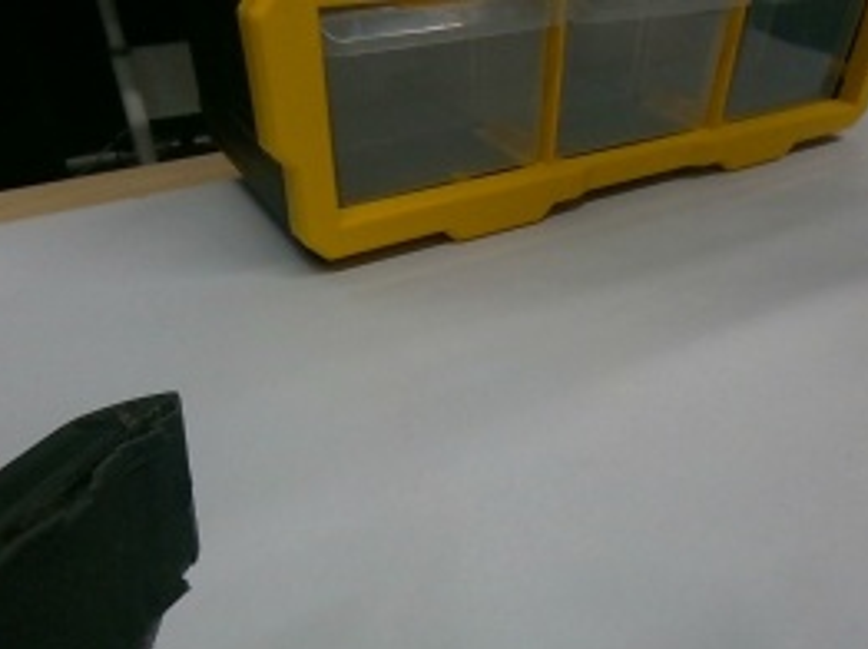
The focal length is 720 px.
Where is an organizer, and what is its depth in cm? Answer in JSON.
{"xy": [429, 117], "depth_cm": 32.5}
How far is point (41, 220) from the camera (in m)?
0.366
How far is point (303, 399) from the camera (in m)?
0.263
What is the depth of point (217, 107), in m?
0.379
